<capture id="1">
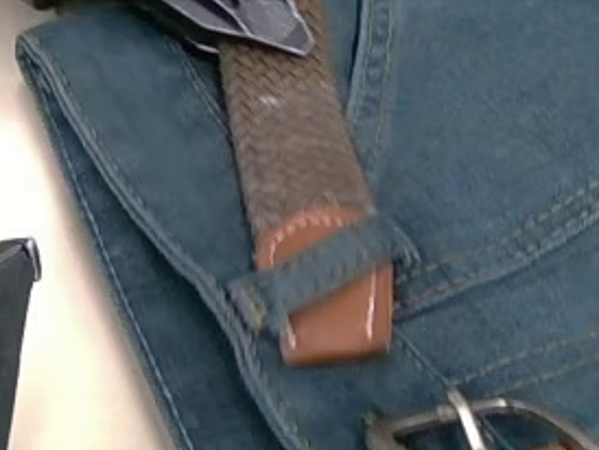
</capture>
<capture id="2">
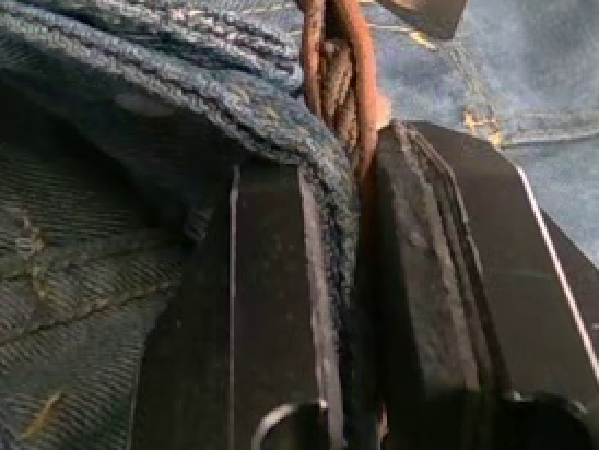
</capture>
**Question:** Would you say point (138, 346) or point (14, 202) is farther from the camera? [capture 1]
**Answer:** point (14, 202)

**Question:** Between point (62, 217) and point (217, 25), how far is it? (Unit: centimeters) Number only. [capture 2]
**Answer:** 3.6

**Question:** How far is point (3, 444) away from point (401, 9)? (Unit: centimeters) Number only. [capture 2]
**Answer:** 7.2

